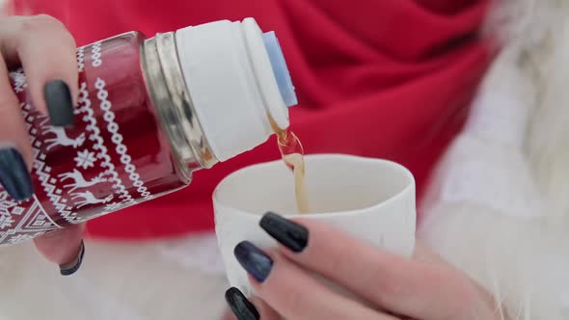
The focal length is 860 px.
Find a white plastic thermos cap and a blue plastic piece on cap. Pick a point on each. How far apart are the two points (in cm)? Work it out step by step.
White plastic thermos cap: at (235, 83), depth ≈ 27.4 cm
Blue plastic piece on cap: at (280, 68), depth ≈ 28.5 cm
Gap in the image plane ≈ 1.5 cm
Depth gap = 28.5 − 27.4 = 1.1 cm
Distance = √(gap in the image plane² + depth gap²) = √(1.5² + 1.1²) = 1.9 cm
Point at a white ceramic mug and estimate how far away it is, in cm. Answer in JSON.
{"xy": [331, 202], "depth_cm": 34.2}
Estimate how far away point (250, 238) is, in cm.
28.1
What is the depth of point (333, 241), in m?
0.271
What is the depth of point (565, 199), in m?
0.385
